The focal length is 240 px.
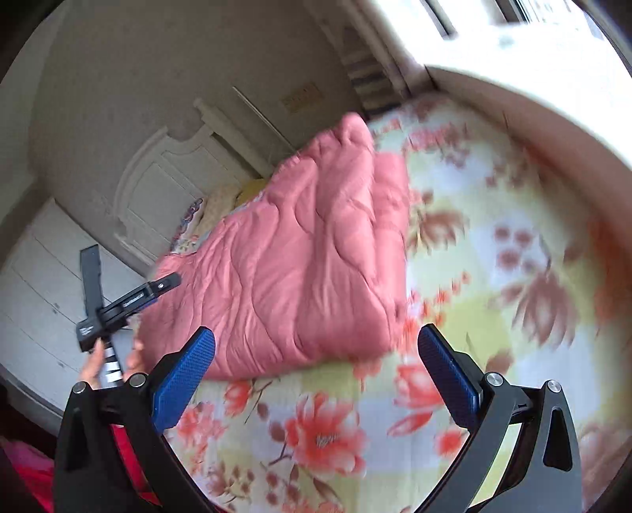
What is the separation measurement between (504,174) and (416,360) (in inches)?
7.75

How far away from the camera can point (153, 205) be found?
1.443 metres

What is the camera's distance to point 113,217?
1521 mm

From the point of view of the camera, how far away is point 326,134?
1.007ft

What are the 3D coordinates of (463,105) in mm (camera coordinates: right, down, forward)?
(230, -244, 275)

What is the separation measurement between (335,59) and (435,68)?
787 millimetres

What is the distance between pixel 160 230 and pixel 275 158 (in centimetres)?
113.6

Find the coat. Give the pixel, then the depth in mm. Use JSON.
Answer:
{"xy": [300, 268], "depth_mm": 212}

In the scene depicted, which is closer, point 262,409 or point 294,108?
point 262,409

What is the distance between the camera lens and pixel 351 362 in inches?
7.45

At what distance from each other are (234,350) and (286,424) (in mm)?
89

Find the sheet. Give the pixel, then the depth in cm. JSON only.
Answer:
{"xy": [493, 276], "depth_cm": 14.8}

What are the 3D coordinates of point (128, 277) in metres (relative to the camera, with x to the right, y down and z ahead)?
(-2.003, 0.174, 2.022)

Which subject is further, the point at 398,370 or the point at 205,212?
the point at 205,212

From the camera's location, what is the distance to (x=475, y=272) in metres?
0.160

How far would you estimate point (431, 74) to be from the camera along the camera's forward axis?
1.050ft

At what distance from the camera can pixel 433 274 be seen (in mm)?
186

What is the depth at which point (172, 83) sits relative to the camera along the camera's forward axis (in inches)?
33.61

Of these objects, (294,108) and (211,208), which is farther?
(211,208)
